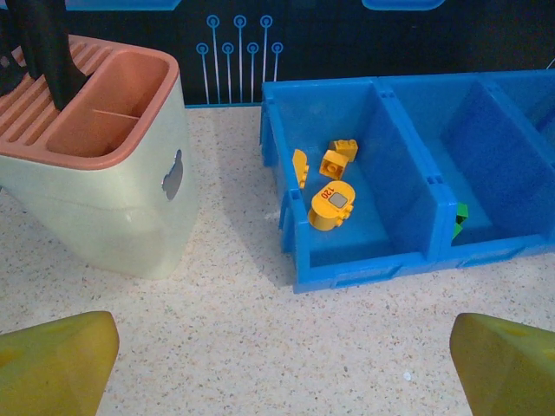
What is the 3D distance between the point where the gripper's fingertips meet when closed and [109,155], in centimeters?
17.6

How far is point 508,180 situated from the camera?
0.42 metres

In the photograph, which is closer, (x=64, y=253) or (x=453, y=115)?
(x=64, y=253)

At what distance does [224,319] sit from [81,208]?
18.3 cm

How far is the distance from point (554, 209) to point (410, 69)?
320mm

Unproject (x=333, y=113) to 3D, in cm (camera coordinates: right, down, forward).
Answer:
(7.5, -12.6, 45.3)

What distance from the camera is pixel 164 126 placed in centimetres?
26.4

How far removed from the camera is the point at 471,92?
461 millimetres

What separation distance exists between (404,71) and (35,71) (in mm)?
527

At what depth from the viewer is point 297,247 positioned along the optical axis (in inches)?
12.54

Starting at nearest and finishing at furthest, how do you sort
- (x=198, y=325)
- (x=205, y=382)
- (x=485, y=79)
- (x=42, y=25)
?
1. (x=42, y=25)
2. (x=205, y=382)
3. (x=198, y=325)
4. (x=485, y=79)

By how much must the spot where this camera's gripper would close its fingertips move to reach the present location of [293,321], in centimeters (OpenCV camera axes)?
(1.6, 8.9, 27.0)

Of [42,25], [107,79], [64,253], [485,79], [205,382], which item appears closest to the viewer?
[42,25]

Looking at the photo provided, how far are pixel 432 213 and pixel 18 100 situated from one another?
0.36m

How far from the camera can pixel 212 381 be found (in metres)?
0.33

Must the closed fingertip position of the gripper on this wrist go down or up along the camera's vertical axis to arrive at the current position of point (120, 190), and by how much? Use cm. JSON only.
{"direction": "up", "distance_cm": 4.6}

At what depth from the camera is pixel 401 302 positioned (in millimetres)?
385

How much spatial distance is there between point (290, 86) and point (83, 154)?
0.25 meters

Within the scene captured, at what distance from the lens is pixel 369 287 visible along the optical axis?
393 millimetres

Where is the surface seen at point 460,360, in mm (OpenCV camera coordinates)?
(49, 41, 89)

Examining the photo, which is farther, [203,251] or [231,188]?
[231,188]

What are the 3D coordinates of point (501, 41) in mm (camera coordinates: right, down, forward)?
(368, -273, 548)

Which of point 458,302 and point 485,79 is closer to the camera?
point 458,302

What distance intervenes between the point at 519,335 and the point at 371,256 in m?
0.34

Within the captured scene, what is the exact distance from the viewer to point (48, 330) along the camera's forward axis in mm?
78

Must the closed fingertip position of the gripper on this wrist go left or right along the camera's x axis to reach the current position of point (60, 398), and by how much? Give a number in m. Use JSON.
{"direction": "left", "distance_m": 0.048}

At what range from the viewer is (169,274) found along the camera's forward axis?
14.82 inches
